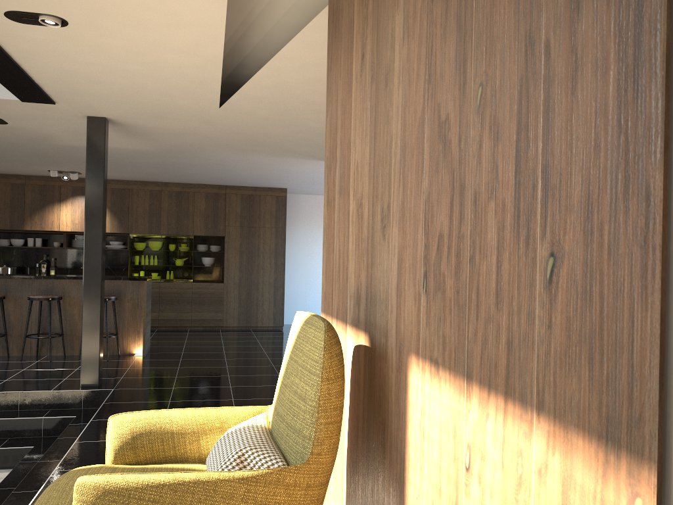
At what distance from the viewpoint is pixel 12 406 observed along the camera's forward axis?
5.51 meters

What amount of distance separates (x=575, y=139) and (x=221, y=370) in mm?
6285

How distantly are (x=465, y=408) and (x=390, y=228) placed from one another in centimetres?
75

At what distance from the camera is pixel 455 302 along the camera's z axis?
143cm

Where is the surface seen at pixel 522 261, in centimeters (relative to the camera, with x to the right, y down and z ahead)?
(36, 0, 113)

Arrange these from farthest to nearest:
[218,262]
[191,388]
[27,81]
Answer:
1. [218,262]
2. [191,388]
3. [27,81]

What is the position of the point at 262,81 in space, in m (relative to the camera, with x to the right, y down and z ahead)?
(-0.58, -1.40, 4.56)

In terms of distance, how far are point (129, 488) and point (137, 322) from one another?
21.4 feet

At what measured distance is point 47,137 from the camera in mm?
6871

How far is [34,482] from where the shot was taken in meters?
3.78

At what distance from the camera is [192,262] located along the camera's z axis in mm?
11158

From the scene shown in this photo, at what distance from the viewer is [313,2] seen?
12.7 ft

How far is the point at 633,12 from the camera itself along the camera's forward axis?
0.85 m

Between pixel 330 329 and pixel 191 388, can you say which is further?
pixel 191 388

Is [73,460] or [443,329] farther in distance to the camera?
[73,460]

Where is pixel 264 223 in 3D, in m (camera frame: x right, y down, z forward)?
(-1.36, -0.69, 11.04)

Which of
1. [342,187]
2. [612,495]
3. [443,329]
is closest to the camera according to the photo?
[612,495]

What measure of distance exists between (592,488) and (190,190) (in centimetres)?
1044

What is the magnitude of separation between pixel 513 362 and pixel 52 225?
1058 cm

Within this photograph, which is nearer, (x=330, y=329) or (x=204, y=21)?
(x=330, y=329)

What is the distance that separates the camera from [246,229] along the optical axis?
36.0ft

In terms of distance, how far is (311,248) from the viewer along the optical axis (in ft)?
39.8

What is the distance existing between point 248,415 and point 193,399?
125 inches
